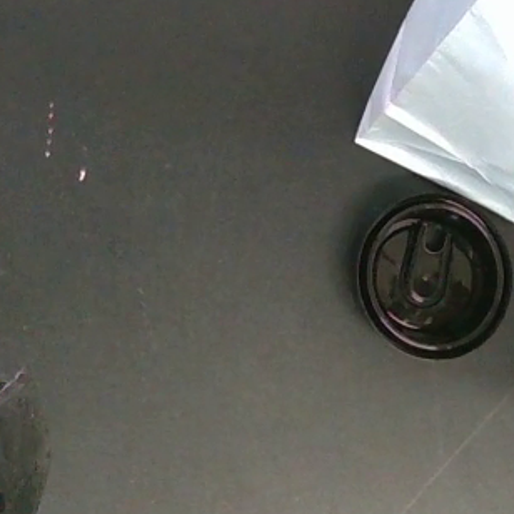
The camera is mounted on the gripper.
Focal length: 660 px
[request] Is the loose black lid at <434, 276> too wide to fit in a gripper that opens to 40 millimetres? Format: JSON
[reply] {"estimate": true}
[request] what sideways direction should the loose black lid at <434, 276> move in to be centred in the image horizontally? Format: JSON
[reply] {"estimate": "left"}
